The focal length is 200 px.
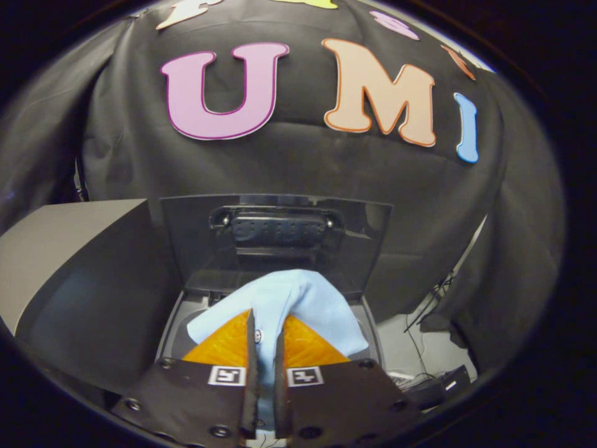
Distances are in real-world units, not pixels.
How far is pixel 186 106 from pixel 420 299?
3.924 feet

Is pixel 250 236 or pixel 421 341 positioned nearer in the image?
pixel 250 236

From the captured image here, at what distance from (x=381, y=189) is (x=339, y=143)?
168mm

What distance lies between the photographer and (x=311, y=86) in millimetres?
319

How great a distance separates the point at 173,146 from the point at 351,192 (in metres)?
0.449

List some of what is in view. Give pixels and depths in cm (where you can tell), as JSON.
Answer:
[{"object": "grey panel", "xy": [56, 242]}, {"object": "washing machine lid", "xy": [278, 239], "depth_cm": 28.6}]

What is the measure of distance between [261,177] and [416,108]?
1.440 ft

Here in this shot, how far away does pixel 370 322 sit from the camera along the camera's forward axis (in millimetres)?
300

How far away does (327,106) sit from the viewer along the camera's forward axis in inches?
13.73

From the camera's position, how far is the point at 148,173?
0.417 metres

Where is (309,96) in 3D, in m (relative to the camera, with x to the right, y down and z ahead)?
(0.032, -0.294, 0.334)

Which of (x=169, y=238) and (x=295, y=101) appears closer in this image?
(x=169, y=238)

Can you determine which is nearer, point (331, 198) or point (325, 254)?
point (331, 198)

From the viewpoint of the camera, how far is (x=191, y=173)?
0.435 m

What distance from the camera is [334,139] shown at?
1.304ft

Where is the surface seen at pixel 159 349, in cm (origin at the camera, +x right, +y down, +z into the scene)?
(-21.0, 22.7, 20.2)

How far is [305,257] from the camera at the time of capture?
0.311 m

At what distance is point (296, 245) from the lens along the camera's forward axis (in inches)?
11.61
